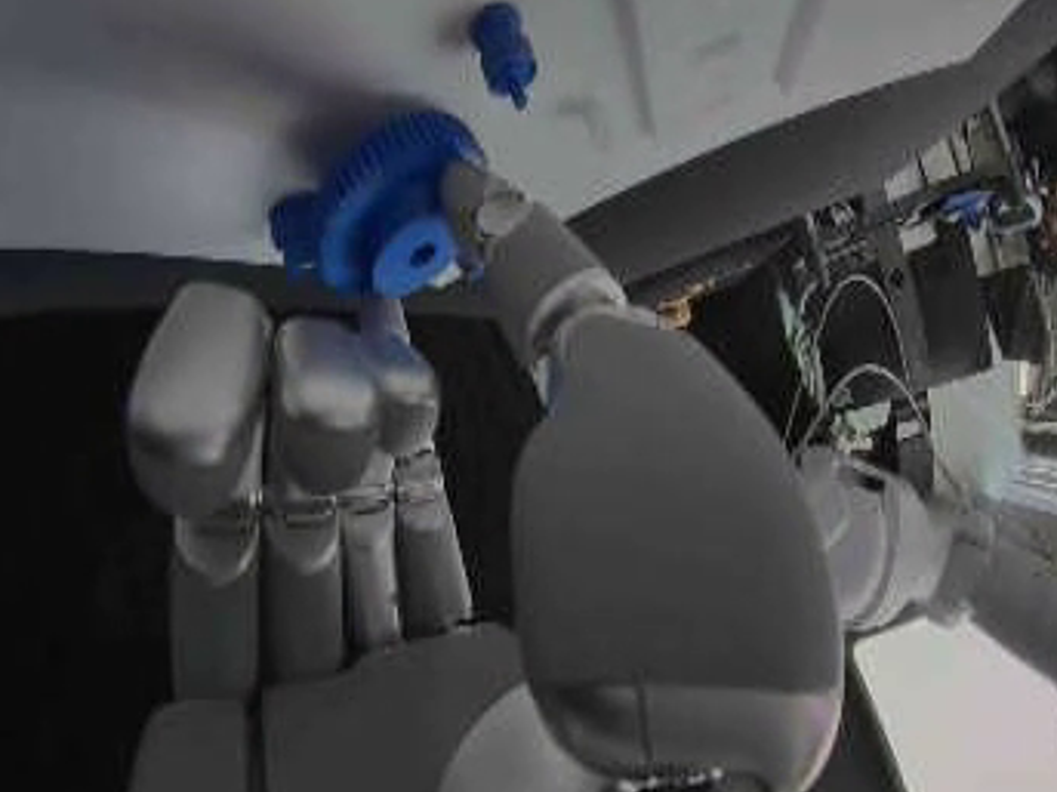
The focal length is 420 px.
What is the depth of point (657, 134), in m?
0.167
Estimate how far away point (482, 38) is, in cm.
8.9
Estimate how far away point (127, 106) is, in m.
0.069
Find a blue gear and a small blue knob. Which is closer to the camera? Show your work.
Blue gear: pixel (377, 223), depth ≈ 12.2 cm
Small blue knob: pixel (497, 29), depth ≈ 8.6 cm
Depths: 8.6 < 12.2
Closer to the camera: small blue knob
